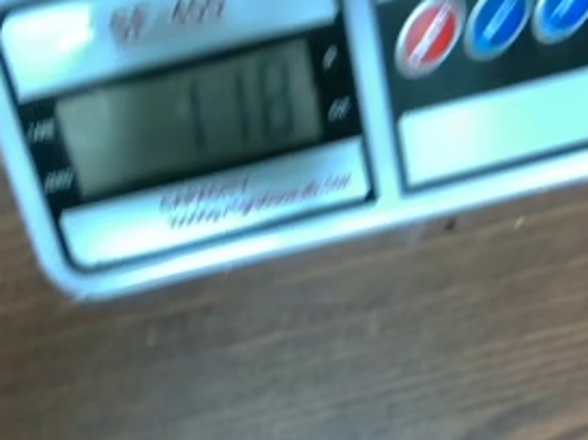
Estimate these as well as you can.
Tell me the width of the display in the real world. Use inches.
approx. 0.8 in
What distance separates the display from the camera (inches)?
approx. 5.6 in
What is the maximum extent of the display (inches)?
approx. 2.1 in
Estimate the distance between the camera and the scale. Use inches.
approx. 5.5 in
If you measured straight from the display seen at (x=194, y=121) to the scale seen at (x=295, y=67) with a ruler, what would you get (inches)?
approx. 0.9 in
